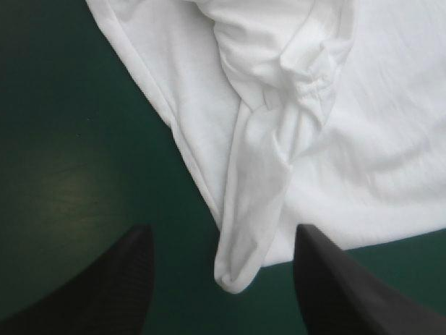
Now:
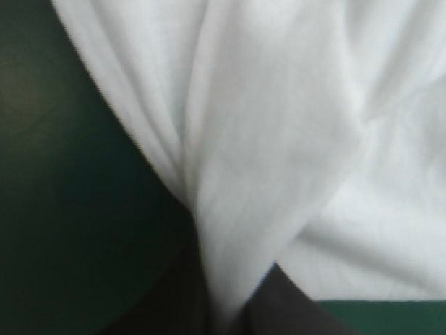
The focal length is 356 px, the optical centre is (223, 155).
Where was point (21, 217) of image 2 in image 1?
[170, 235]
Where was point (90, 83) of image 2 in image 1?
[191, 175]
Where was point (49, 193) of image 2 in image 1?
[180, 223]
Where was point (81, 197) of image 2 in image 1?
[192, 222]
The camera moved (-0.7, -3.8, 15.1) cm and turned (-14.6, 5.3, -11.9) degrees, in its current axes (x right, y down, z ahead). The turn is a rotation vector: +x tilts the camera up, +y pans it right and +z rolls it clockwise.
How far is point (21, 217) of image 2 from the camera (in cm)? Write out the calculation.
In image 1: (170, 235)
Lens distortion: small
Without the rotation = (170, 235) rotated by (14.6, -5.3, 11.9) degrees = (131, 128)
Parallax in x = 131 - 21 = 110 px
Pixels from centre = 131 - 223 = -92 px
Depth = (focal length × move right - pixels from centre × move ahead) / parallax = (356 × (-0.7) - (-92) × 15.1) / 110 = (-249.2 - (-1389.2)) / 110 = 1140 / 110 = 10.4 cm
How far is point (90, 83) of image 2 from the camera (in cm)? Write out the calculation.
In image 1: (191, 175)
Lens distortion: small
Without the rotation = (191, 175) rotated by (14.6, -5.3, 11.9) degrees = (163, 73)
Parallax in x = 163 - 90 = 73 px
Pixels from centre = 163 - 223 = -60 px
Depth = (focal length × move right - pixels from centre × move ahead) / parallax = (356 × (-0.7) - (-60) × 15.1) / 73 = (-249.2 - (-906)) / 73 = 656.8 / 73 = 9.0 cm
